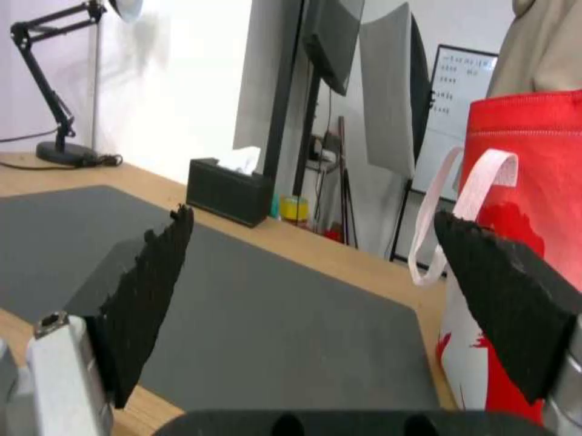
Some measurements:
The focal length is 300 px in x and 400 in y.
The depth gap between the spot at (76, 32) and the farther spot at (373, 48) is 0.8 meters.
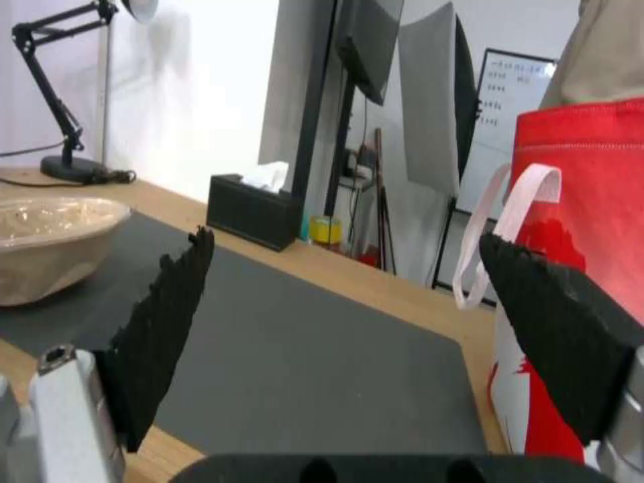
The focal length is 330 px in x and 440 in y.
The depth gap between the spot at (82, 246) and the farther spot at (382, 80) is 1.0 meters.
